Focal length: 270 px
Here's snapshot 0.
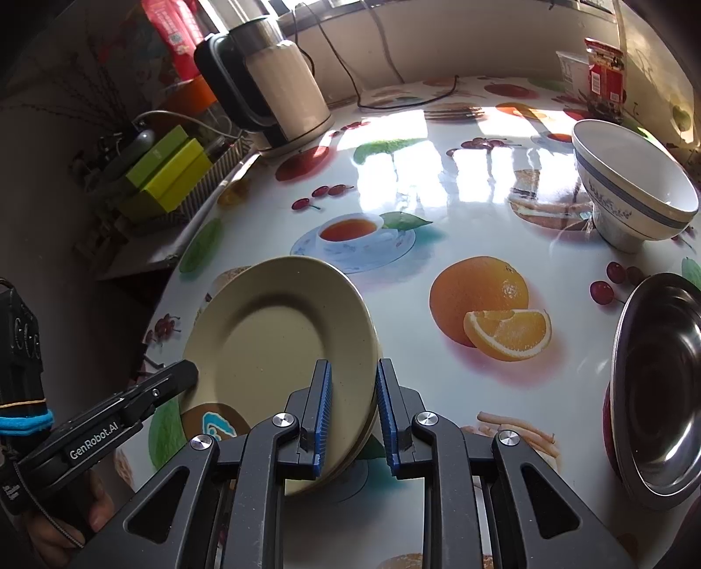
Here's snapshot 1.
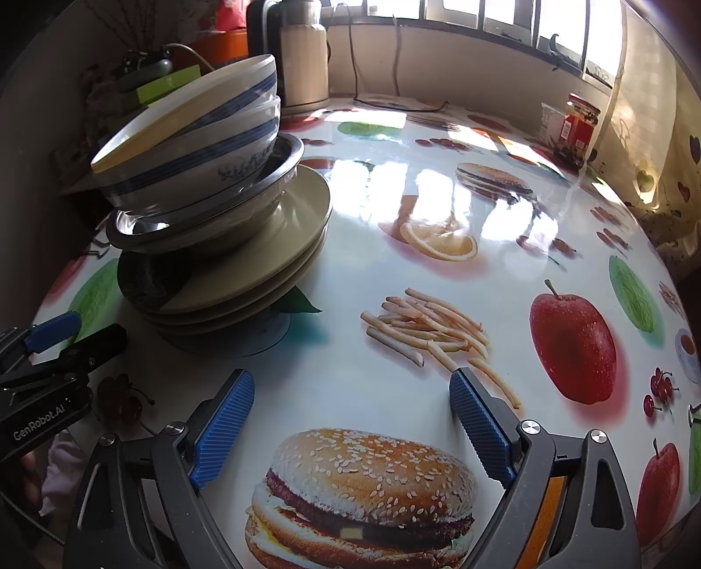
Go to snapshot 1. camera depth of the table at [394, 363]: 12 cm
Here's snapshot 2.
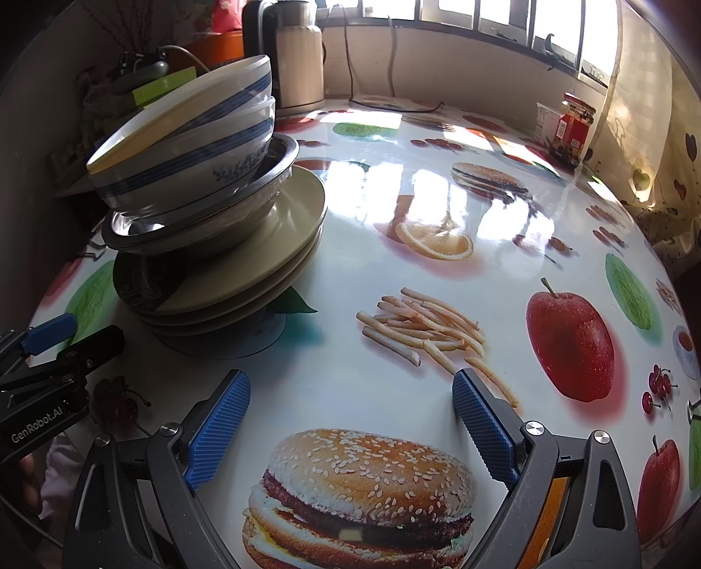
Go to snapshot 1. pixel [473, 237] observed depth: 18 cm
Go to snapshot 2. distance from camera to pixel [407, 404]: 11 cm
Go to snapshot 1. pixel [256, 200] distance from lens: 10 cm
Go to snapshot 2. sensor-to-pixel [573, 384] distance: 11 cm
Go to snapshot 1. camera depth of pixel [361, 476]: 9 cm
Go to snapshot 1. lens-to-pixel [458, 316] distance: 14 cm
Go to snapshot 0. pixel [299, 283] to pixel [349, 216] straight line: 10 cm
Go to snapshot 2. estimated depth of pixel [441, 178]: 23 cm
